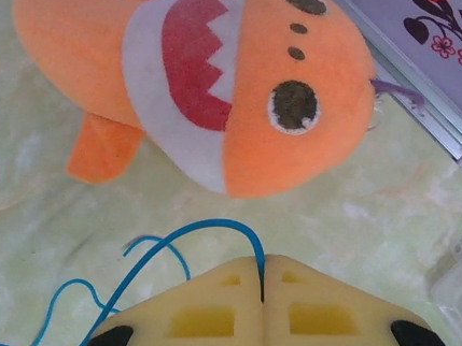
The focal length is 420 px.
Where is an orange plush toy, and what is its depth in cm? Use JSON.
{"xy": [242, 71], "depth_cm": 17.5}
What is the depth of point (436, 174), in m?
0.278
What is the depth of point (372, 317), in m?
0.065
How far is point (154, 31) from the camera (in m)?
0.185
